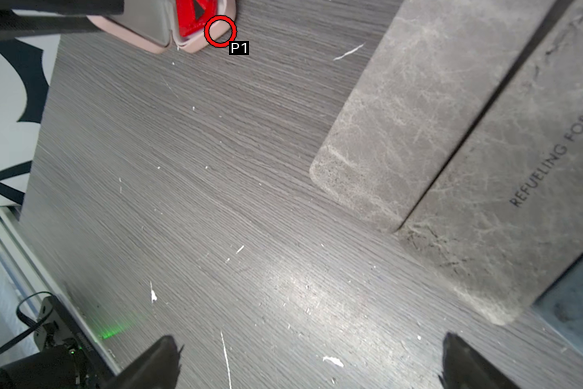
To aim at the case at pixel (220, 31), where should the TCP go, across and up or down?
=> Just 90 mm left and 101 mm up.
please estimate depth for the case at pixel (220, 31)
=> Estimated at 241 mm.
